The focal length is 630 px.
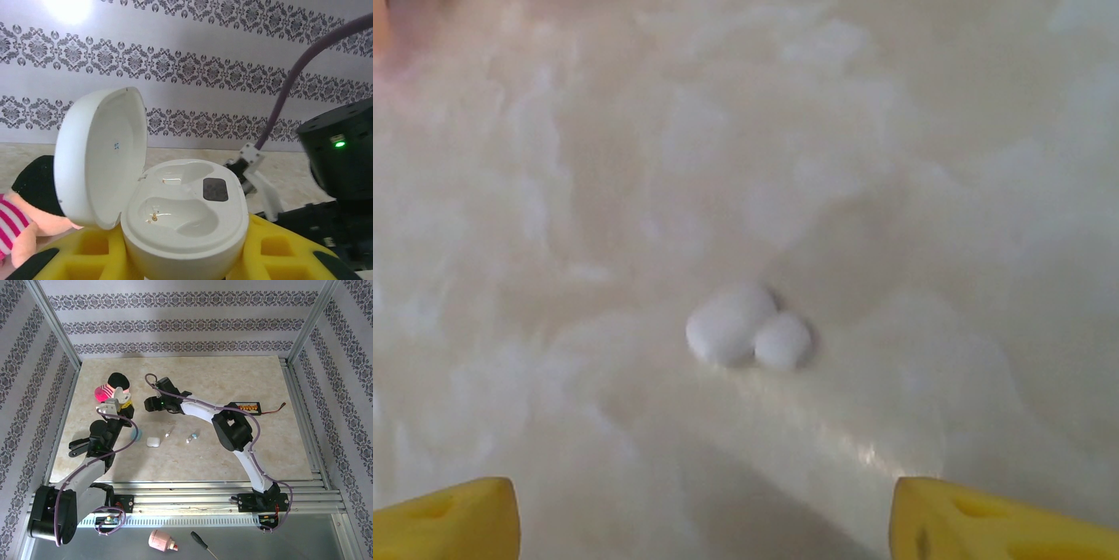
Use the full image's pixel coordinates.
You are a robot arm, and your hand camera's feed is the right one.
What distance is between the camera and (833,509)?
13.4 centimetres

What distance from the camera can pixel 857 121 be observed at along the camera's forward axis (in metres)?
0.153

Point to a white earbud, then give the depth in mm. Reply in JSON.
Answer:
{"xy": [749, 328], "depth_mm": 149}

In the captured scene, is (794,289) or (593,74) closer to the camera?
(794,289)

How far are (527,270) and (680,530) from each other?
0.084 metres

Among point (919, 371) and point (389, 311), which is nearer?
point (919, 371)

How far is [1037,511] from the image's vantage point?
8.1cm

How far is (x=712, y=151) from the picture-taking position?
16.5 cm

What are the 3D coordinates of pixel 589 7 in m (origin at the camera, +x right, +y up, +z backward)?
(-0.049, 0.086, -0.193)

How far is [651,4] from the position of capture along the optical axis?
0.604ft

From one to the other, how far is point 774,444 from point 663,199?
0.070 m

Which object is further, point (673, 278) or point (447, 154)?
point (447, 154)

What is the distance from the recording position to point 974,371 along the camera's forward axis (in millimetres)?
131

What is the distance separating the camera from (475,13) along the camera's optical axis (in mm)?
212

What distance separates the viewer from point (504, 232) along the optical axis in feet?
0.603

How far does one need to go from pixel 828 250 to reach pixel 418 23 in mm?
182

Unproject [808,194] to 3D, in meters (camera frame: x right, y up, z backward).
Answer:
(0.015, 0.021, -0.153)

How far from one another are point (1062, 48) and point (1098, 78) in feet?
0.035
